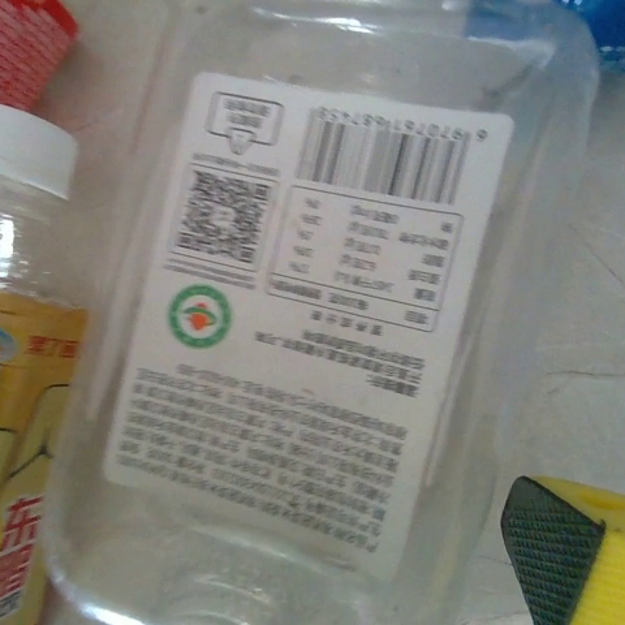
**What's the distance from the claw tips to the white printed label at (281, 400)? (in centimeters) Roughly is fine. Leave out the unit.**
2

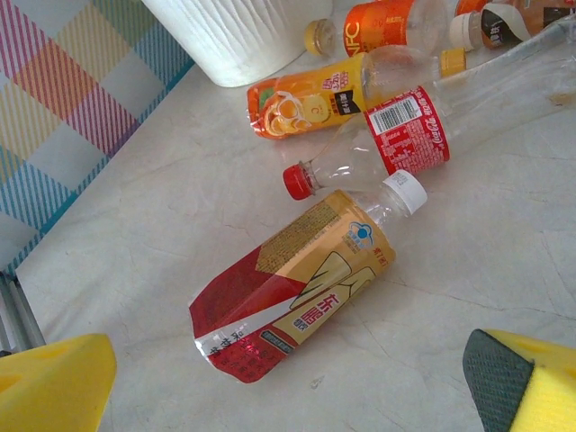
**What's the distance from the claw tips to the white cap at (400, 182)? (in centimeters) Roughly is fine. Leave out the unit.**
18

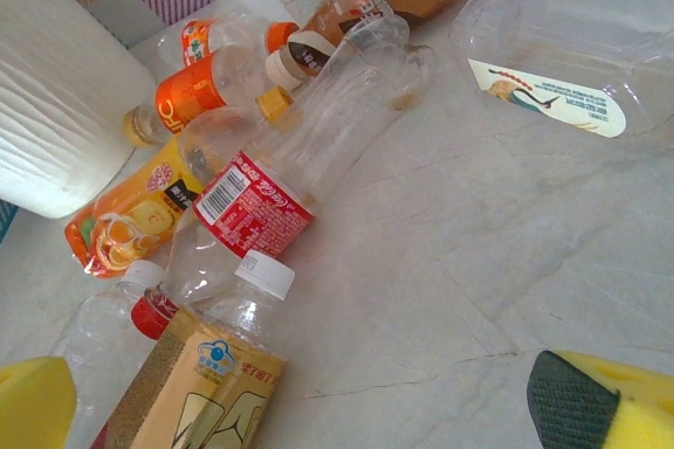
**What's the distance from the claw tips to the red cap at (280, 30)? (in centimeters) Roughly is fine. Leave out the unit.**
34

